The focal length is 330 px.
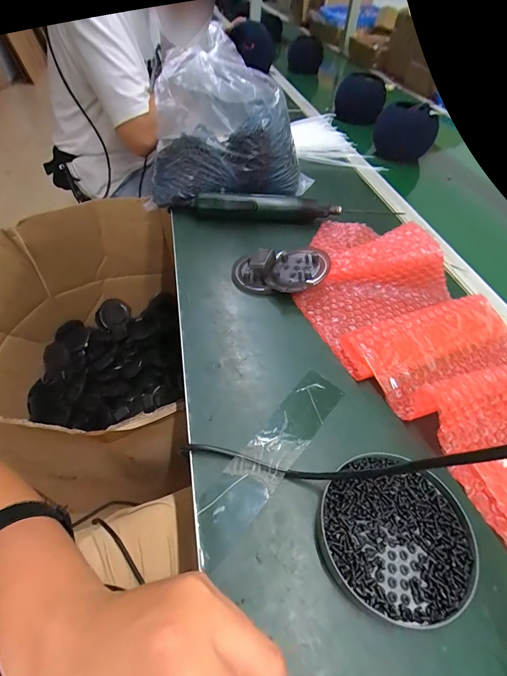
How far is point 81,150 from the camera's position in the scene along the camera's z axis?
85.8 centimetres

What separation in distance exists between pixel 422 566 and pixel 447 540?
0.028 meters

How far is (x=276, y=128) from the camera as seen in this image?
0.511 meters

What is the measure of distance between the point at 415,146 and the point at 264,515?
0.827 metres

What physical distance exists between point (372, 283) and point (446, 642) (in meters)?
0.360

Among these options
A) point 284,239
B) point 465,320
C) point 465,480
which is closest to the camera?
point 465,480

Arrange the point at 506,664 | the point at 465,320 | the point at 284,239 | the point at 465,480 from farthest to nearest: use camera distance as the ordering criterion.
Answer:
1. the point at 284,239
2. the point at 465,320
3. the point at 465,480
4. the point at 506,664

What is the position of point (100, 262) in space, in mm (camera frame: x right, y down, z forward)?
(-405, -200, 872)

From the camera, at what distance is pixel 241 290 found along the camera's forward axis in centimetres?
45.4

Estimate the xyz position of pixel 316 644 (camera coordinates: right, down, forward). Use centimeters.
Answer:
(4.3, 20.7, 22.3)

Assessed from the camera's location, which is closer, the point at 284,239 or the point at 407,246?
the point at 407,246

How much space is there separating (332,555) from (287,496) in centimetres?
5.4

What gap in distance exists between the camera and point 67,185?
108.8cm

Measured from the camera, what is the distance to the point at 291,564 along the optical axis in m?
0.249

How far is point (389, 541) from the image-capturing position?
0.826ft

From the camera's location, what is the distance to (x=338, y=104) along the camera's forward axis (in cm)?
92.1

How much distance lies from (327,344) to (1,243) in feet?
2.382

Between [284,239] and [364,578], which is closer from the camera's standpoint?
[364,578]

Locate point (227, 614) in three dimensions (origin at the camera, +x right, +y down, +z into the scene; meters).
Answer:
(-0.013, 0.136, 0.162)

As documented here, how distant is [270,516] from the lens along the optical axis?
270 mm

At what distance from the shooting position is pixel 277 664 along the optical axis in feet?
0.512

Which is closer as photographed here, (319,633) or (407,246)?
(319,633)

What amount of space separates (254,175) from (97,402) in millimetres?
747
